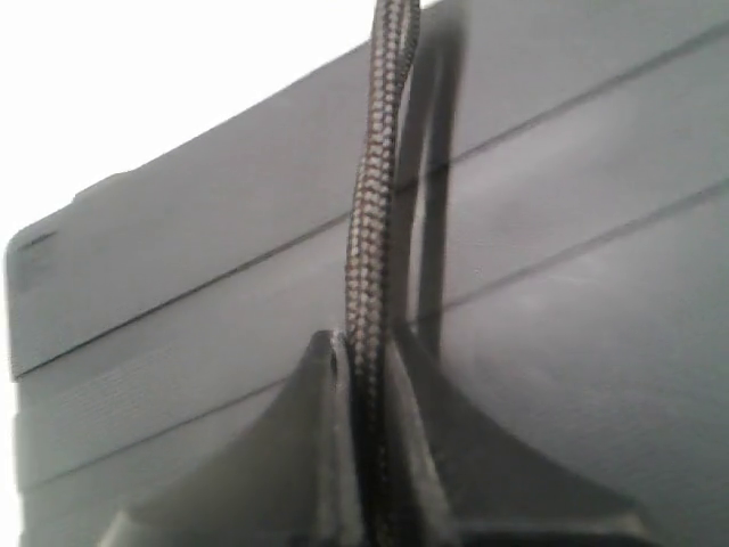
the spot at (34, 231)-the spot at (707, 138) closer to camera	spot at (707, 138)
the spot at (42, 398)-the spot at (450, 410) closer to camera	spot at (450, 410)
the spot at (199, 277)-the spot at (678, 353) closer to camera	spot at (678, 353)
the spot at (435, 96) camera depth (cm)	16
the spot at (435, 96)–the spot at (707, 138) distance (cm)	7
